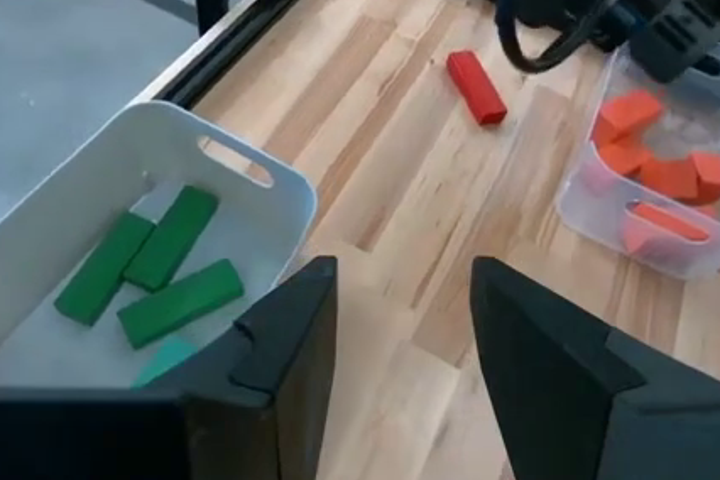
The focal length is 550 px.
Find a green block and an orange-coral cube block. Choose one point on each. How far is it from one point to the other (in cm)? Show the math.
Green block: at (154, 316), depth ≈ 33.5 cm
Orange-coral cube block: at (632, 110), depth ≈ 46.5 cm
Gap in the image plane ≈ 38.6 cm
Depth gap = 46.5 − 33.5 = 13.0 cm
Distance = √(gap in the image plane² + depth gap²) = √(38.6² + 13.0²) = 40.7 cm
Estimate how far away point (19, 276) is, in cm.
31.5
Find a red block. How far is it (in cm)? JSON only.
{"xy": [485, 105], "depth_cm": 47.3}
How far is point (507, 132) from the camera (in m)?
0.477
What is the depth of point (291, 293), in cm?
8.6
